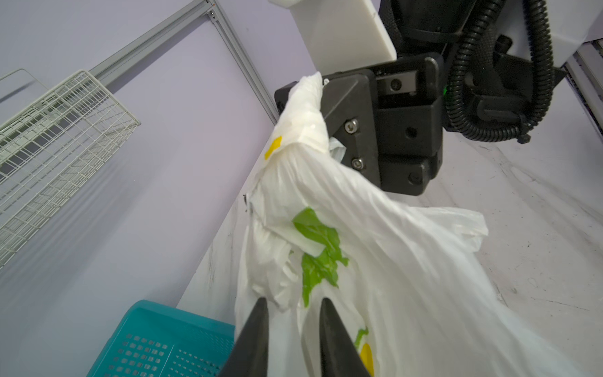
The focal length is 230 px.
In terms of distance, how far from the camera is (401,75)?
12.2 centimetres

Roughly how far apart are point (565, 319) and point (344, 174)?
1.171 ft

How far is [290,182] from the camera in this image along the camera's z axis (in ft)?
0.27

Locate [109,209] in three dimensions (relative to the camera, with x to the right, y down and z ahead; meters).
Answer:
(-0.366, 0.036, 0.429)

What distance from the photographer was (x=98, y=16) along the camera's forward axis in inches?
15.92

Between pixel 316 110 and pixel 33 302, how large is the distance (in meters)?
0.53

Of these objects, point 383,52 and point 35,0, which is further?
point 35,0

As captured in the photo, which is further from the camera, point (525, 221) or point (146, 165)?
point (146, 165)

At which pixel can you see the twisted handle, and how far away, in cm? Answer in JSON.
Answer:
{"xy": [305, 121], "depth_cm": 8.3}

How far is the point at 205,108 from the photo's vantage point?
0.60 metres

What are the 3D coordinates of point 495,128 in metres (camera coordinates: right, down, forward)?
(0.130, -0.038, 0.156)

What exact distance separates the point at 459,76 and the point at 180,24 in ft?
2.02

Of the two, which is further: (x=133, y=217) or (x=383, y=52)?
(x=133, y=217)

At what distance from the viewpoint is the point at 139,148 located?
0.47 metres

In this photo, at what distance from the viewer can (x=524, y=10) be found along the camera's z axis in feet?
0.41

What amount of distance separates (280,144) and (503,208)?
16.19 inches

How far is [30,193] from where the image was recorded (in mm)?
329

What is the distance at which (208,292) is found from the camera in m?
0.49
